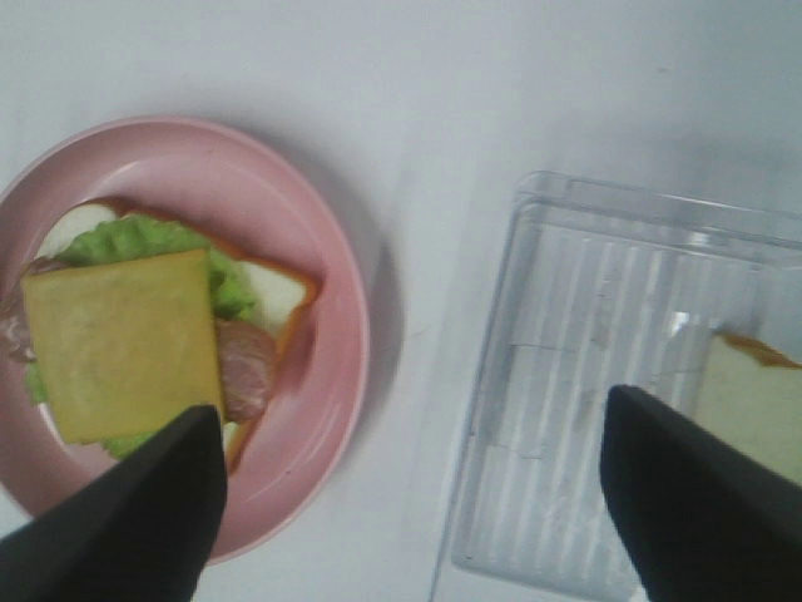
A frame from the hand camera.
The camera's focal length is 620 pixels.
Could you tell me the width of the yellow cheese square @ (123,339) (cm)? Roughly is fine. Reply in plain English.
9 cm
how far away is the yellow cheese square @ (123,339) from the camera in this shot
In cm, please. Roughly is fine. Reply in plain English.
30 cm or so.
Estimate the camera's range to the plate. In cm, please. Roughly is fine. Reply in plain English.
31 cm, roughly.
